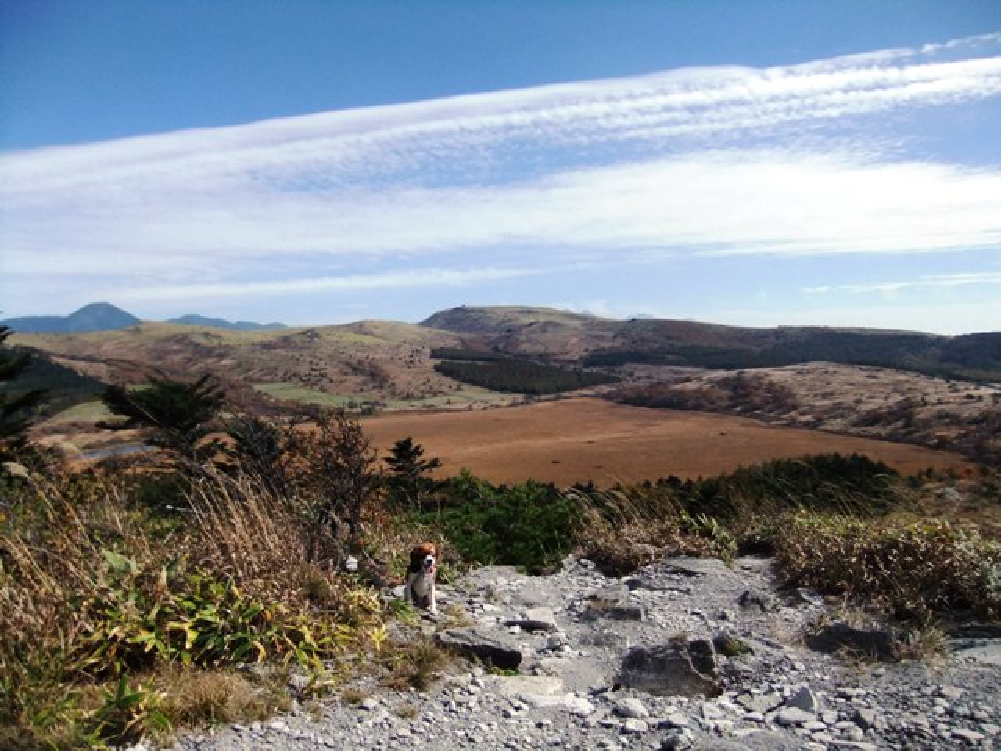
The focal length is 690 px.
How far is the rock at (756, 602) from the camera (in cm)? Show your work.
Edge pixels: (737, 599), (776, 604)
Physical span ≈ 36.1 cm
Apparent span = √((776 - 737)² + (604 - 599)²) = 39 px
Depth = focal length · physical span / apparent span = 690 · 36.1 / 39 = 638.7 cm
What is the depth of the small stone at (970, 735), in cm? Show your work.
Edge pixels: (951, 730), (984, 740)
Physical span ≈ 19.3 cm
Apparent span = √((984 - 951)² + (740 - 730)²) = 34 px
Depth = focal length · physical span / apparent span = 690 · 19.3 / 34 = 391.7 cm
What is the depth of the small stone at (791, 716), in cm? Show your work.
Edge pixels: (773, 716), (815, 718)
Physical span ≈ 25.8 cm
Apparent span = √((815 - 773)² + (718 - 716)²) = 42 px
Depth = focal length · physical span / apparent span = 690 · 25.8 / 42 = 423.9 cm
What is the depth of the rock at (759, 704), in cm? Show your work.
Edge pixels: (736, 702), (782, 699)
Physical span ≈ 30.6 cm
Apparent span = √((782 - 736)² + (702 - 699)²) = 46 px
Depth = focal length · physical span / apparent span = 690 · 30.6 / 46 = 459.0 cm
